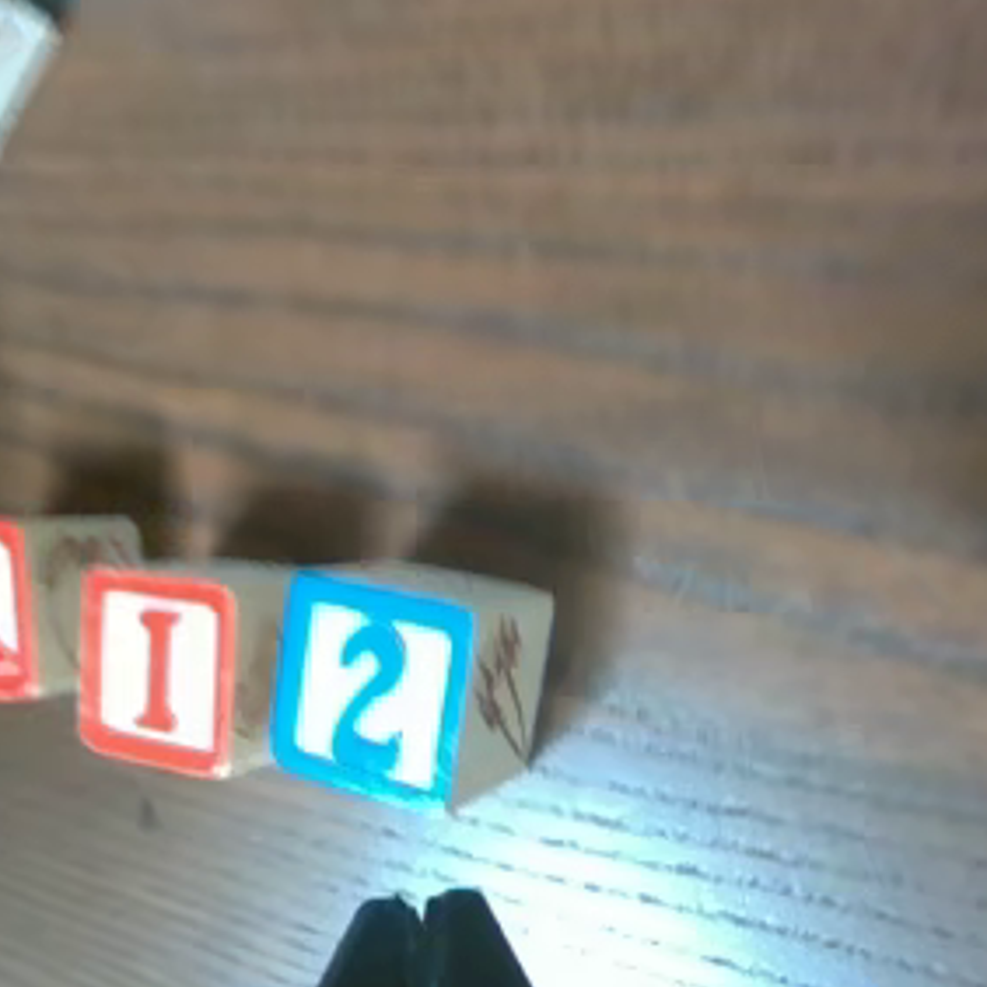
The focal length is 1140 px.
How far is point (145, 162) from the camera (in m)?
0.212
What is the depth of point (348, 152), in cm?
19.1
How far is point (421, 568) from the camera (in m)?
0.187
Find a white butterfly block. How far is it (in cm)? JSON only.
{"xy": [411, 663], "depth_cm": 15.6}
